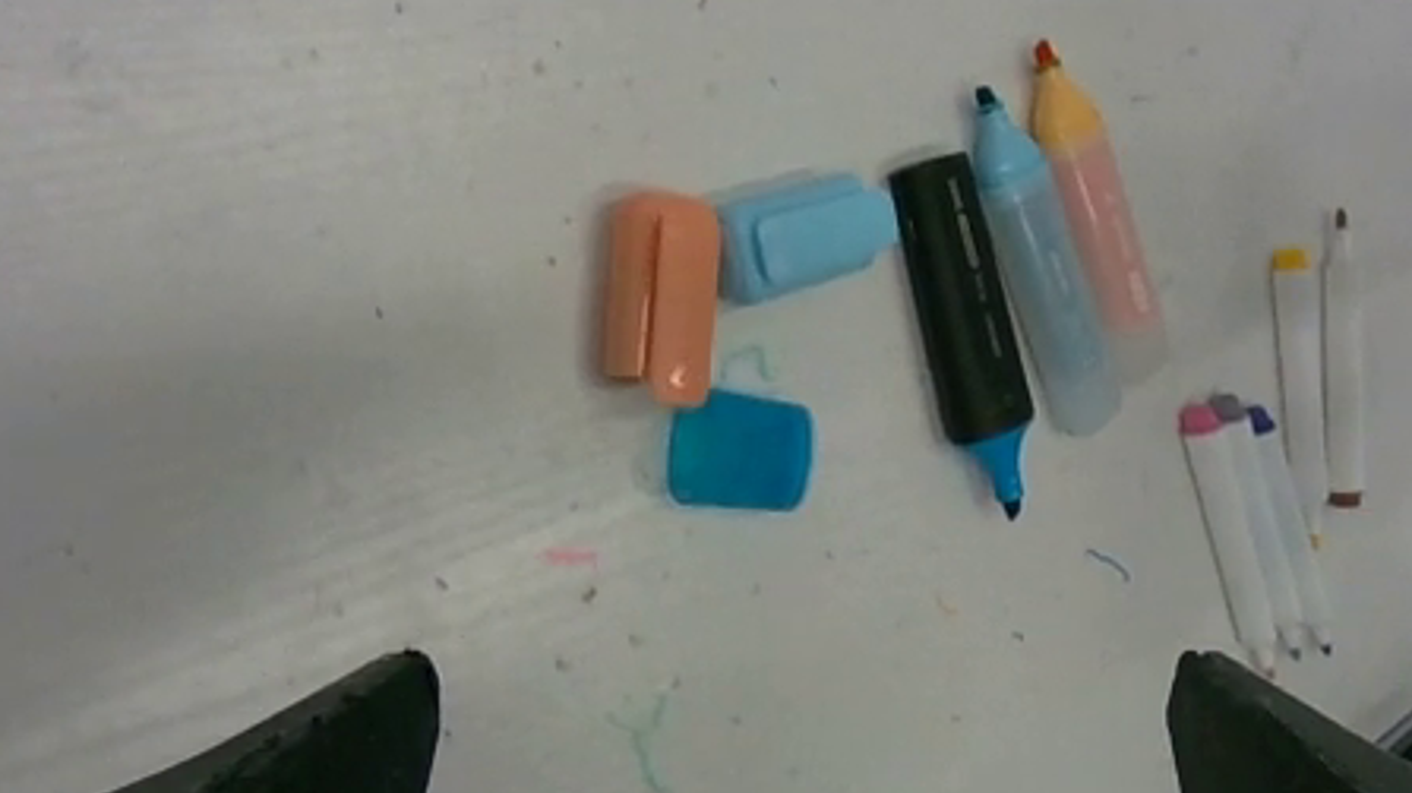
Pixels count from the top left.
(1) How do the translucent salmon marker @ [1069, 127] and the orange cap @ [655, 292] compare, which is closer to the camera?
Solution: the orange cap
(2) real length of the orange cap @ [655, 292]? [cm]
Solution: 4.2 centimeters
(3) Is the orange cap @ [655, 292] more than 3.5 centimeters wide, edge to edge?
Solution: no
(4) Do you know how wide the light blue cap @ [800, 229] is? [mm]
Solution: 25 millimeters
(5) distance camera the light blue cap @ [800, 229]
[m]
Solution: 0.278 meters
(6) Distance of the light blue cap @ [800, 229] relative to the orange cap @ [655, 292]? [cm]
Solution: 4.0 centimeters
